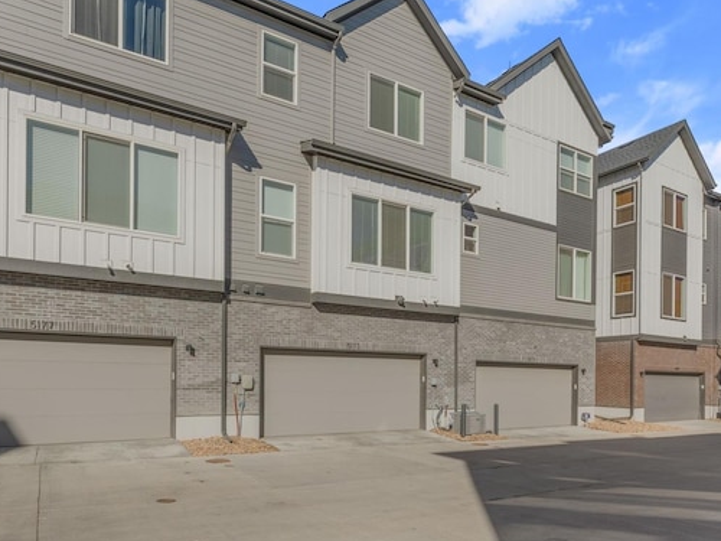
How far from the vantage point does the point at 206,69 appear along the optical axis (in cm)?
1425

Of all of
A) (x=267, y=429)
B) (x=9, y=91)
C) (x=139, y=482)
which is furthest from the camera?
(x=267, y=429)

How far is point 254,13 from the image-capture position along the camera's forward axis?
15077 millimetres

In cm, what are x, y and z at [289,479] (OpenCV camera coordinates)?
(-118, 346, 1015)

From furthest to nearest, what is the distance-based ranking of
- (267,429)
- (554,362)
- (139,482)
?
(554,362), (267,429), (139,482)

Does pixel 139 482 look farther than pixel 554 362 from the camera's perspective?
No

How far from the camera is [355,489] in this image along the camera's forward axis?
9613mm

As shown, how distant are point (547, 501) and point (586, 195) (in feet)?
53.2

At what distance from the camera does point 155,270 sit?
41.6 feet

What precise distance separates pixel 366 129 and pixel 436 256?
4.11 metres

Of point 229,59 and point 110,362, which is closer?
point 110,362

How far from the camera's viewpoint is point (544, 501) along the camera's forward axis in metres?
9.23

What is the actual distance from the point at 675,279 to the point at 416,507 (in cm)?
2159

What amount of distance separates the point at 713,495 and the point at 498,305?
1004 cm

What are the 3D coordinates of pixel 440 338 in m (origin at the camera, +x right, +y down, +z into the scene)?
(2.32, 1.97, 18.01)

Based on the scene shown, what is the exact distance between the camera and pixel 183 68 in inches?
547

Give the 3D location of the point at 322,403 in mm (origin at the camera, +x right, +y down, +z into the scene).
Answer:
(-959, 3323, 15419)

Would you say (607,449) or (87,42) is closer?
(87,42)

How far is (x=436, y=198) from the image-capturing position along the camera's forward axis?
18.0 metres

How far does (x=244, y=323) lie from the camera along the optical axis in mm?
14148

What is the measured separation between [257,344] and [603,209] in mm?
18024

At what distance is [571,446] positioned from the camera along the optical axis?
16553 mm

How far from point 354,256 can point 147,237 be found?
5.46 metres
